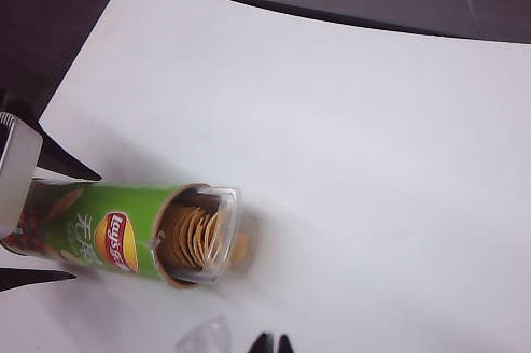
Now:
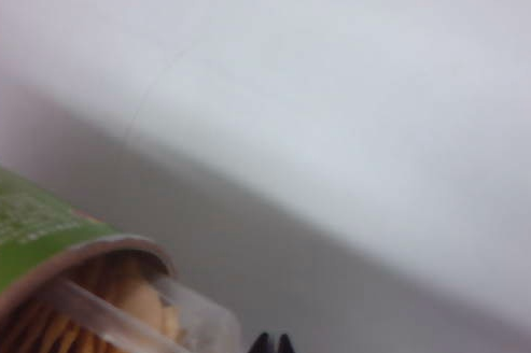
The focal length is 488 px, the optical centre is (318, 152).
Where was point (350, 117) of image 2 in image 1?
[330, 261]
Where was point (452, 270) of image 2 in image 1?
out of view
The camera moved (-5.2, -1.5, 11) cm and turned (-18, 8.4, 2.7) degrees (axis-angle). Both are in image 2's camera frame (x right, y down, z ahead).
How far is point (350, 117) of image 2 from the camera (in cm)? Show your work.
In image 1: (330, 261)
Lens distortion: small
Without the rotation = (330, 261) rotated by (18, -8.4, -2.7) degrees = (260, 107)
Parallax in x = 260 − 350 = -90 px
Pixels from centre = 260 − 318 = -58 px
Depth = (focal length × move right − pixels from centre × move ahead) ÷ parallax = (488 × (-5.2) − (-58) × 11) ÷ (-90) = (-2537.6 − (-638)) ÷ (-90) = -1899.6 ÷ (-90) = 21.1 cm
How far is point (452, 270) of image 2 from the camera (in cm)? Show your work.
In image 1: out of view, so can't triangulate
Estimated depth ≈ 18.9 cm
